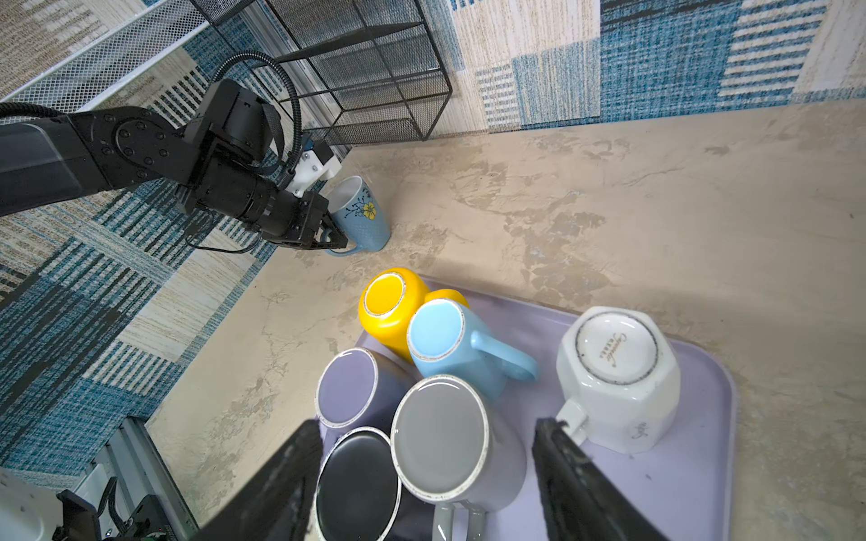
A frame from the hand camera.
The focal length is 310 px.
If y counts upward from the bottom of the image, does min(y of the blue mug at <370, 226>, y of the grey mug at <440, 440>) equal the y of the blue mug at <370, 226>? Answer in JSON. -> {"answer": "no"}
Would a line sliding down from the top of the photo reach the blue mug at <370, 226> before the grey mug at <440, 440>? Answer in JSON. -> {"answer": "yes"}
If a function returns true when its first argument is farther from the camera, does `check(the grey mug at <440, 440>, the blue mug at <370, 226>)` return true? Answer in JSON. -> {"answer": "no"}
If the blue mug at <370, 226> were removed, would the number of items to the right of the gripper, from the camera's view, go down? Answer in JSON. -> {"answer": "no"}
